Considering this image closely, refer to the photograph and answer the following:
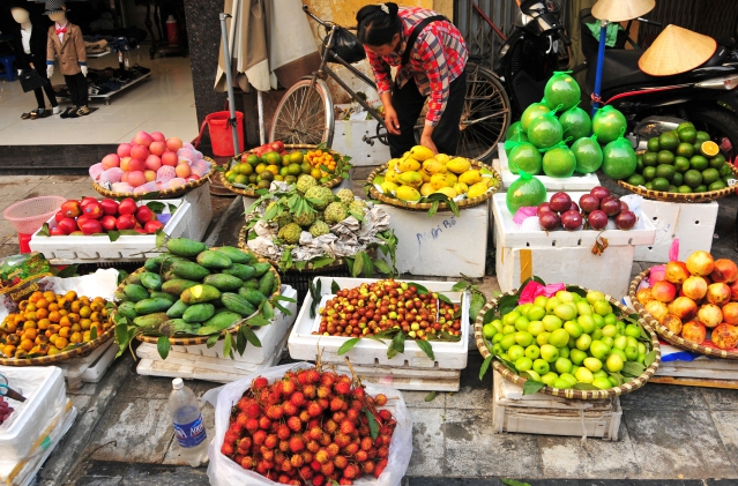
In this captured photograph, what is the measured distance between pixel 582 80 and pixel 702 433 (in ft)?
15.9

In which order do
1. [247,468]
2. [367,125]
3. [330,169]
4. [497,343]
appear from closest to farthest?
[247,468]
[497,343]
[330,169]
[367,125]

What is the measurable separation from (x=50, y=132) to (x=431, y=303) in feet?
19.2

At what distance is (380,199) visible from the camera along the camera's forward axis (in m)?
4.14

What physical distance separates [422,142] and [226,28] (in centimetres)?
229

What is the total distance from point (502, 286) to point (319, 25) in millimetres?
3347

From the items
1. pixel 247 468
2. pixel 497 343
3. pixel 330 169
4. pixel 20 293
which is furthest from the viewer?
pixel 330 169

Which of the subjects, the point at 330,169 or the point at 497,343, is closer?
the point at 497,343

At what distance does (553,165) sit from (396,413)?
6.94ft

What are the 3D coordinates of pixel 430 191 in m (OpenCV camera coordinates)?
(0.39, -0.33, 4.16)

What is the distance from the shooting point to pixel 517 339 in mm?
3029

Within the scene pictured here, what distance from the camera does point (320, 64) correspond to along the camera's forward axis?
19.7 ft

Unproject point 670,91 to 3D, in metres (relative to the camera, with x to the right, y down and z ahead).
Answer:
(2.29, -1.15, 4.83)

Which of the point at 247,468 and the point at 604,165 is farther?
the point at 604,165

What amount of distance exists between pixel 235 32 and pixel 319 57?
79cm

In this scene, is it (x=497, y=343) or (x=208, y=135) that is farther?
(x=208, y=135)

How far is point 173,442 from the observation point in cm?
317

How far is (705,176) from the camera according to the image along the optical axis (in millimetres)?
4130

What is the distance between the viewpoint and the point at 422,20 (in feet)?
14.0

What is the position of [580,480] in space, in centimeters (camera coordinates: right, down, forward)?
(92, 103, 281)

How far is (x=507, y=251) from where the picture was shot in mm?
3762

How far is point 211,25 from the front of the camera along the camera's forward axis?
608cm

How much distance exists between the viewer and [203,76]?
20.7ft
